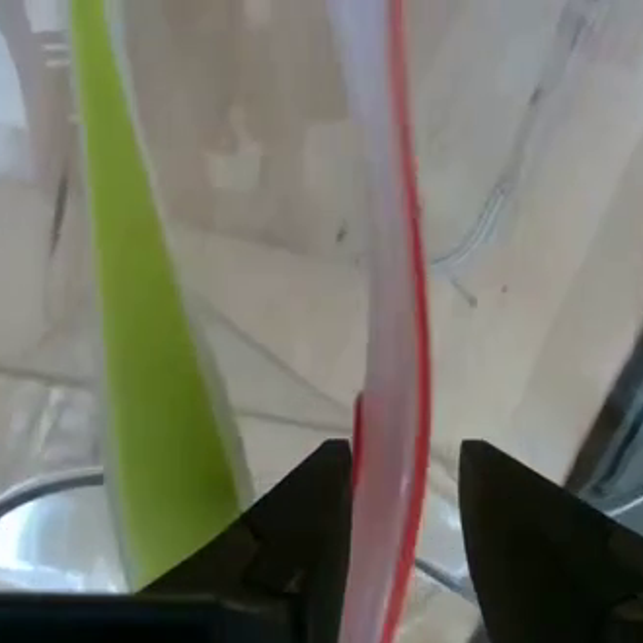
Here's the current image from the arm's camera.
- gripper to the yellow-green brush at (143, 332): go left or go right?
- Left
